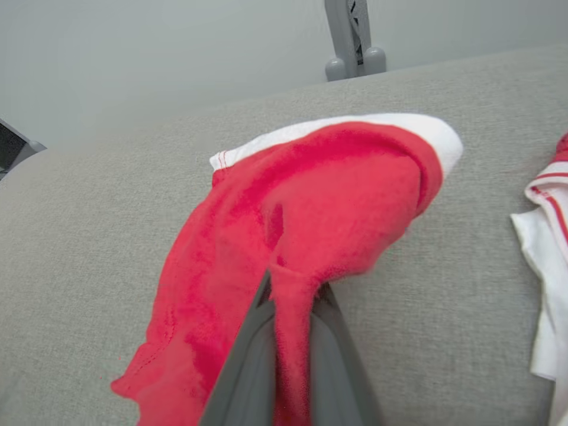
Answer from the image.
For the spot at pixel 456,196 and the spot at pixel 262,78, whose distance to the camera is larger? the spot at pixel 262,78
Find the depth of the spot at pixel 33,282. [cm] 29.2 cm
Of the two, the spot at pixel 448,207 and the spot at pixel 267,109, which one is farther back? the spot at pixel 267,109
I'm wondering how far the spot at pixel 267,109 is from the spot at pixel 33,282. [cm] 30.5 cm
When you look at this photo, can you tell me which of the two, the spot at pixel 341,90 or the spot at pixel 71,18, is positioned farther away from the camera that took it? the spot at pixel 71,18
What distance is there between the spot at pixel 448,207 and the spot at pixel 262,78, in cm? 53.4 cm
